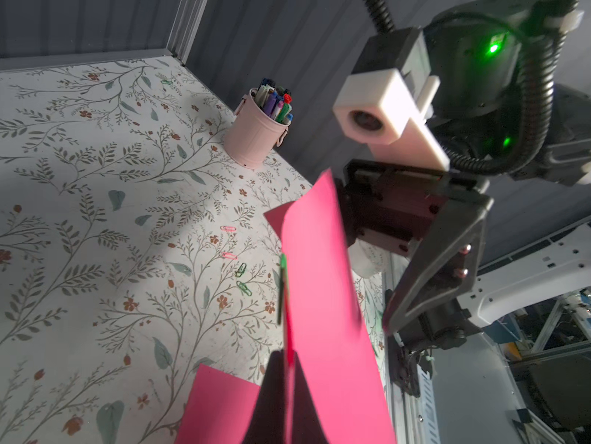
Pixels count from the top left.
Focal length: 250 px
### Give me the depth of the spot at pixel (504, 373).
around 77.7 centimeters

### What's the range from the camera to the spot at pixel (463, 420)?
around 52.2 centimeters

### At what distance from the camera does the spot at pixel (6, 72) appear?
around 30.1 centimeters

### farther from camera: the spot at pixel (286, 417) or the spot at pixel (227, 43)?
the spot at pixel (227, 43)

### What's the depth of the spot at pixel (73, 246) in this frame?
around 25.1 centimeters

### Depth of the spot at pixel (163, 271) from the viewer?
around 29.7 centimeters

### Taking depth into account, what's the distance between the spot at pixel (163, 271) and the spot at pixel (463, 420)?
around 63.4 centimeters

